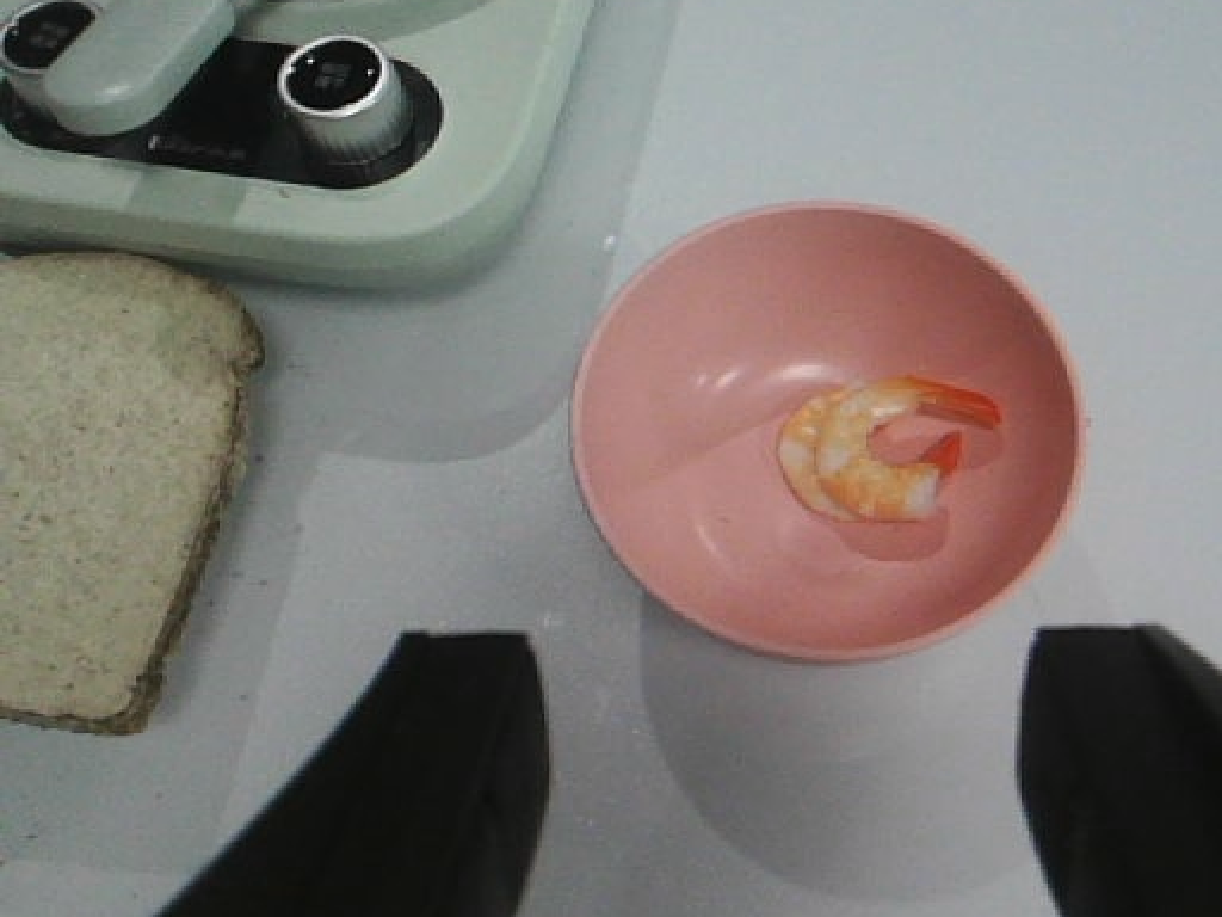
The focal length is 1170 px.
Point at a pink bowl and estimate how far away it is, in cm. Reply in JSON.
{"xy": [776, 306], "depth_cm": 35.2}
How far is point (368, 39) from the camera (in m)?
0.371
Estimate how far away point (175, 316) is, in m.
0.351
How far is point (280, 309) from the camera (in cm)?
39.3
